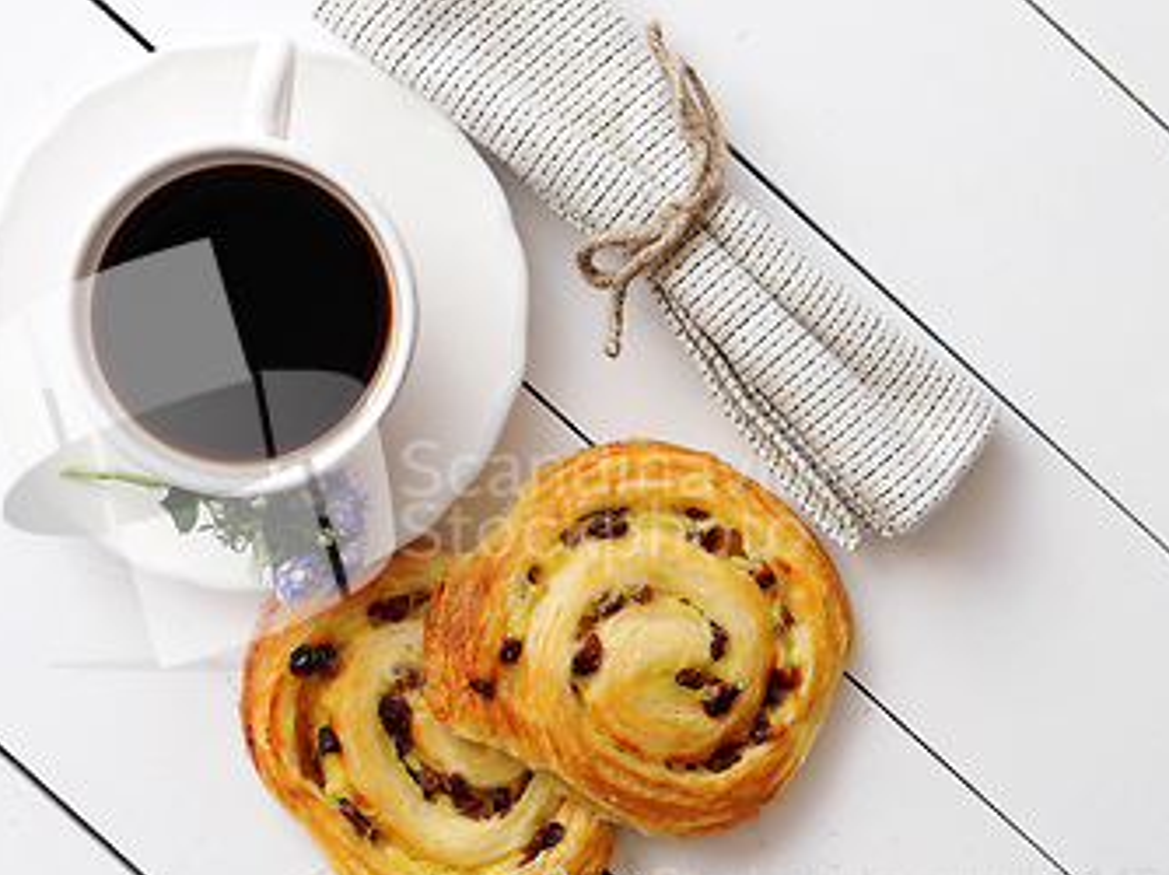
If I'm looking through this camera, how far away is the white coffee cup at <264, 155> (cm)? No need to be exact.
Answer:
roughly 41 cm
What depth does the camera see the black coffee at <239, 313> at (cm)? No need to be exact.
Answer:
roughly 42 cm
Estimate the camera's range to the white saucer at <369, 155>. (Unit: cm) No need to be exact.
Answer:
roughly 45 cm
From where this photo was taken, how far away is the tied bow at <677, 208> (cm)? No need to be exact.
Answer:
roughly 47 cm
